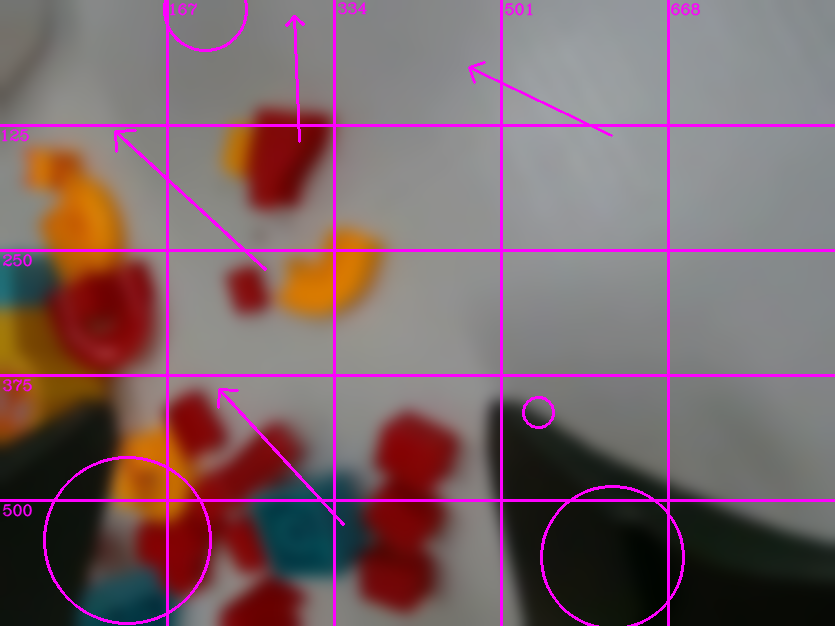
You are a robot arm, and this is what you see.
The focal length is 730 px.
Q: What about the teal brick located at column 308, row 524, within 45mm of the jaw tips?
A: no
